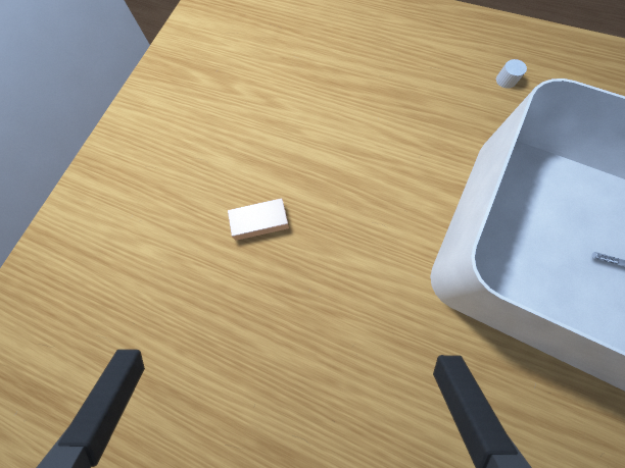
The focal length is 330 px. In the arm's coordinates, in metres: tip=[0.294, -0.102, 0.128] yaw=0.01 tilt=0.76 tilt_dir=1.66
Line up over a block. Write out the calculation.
Block: pixel (257, 219)
Spot straight below the gripper: (305, 343)
Offset right in the picture ~ -0.047 m
Offset up in the picture ~ 0.115 m
Picture right, in the arm's axes = (cos(yaw), sin(yaw)) = (cos(0.01), sin(0.01)) = (1.000, 0.010)
Picture up, in the arm's axes = (-sin(yaw), cos(yaw)) = (-0.010, 1.000)
Move = offset right * picture right + offset up * picture up = -0.047 * (1.000, 0.010) + 0.115 * (-0.010, 1.000) = (-0.048, 0.115) m
New position = tip + move = (0.294, -0.102) + (-0.048, 0.115) = (0.246, 0.013) m
Distance to move = sqrt((-0.048)**2 + 0.115**2) = 0.125 m
Lined up already (within 0.02 m)? 0.125 >= 0.02, so no
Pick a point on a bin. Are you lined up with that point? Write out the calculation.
Bin: pixel (612, 206)
Spot straight below the gripper: (305, 343)
Offset right in the picture ~ 0.295 m
Offset up in the picture ~ 0.132 m
Picture right, in the arm's axes = (cos(yaw), sin(yaw)) = (cos(0.01), sin(0.01)) = (1.000, 0.010)
Picture up, in the arm's axes = (-sin(yaw), cos(yaw)) = (-0.010, 1.000)
Move = offset right * picture right + offset up * picture up = 0.295 * (1.000, 0.010) + 0.132 * (-0.010, 1.000) = (0.294, 0.135) m
New position = tip + move = (0.294, -0.102) + (0.294, 0.135) = (0.588, 0.033) m
Distance to move = sqrt(0.294**2 + 0.135**2) = 0.324 m
Lined up (within 0.02 m)? 0.324 >= 0.02, so no
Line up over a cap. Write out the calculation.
Cap: pixel (511, 73)
Spot straight below the gripper: (305, 343)
Offset right in the picture ~ 0.220 m
Offset up in the picture ~ 0.278 m
Picture right, in the arm's axes = (cos(yaw), sin(yaw)) = (cos(0.01), sin(0.01)) = (1.000, 0.010)
Picture up, in the arm's axes = (-sin(yaw), cos(yaw)) = (-0.010, 1.000)
Move = offset right * picture right + offset up * picture up = 0.220 * (1.000, 0.010) + 0.278 * (-0.010, 1.000) = (0.217, 0.280) m
New position = tip + move = (0.294, -0.102) + (0.217, 0.280) = (0.511, 0.178) m
Distance to move = sqrt(0.217**2 + 0.280**2) = 0.354 m
Lined up already (within 0.02 m)? 0.354 >= 0.02, so no
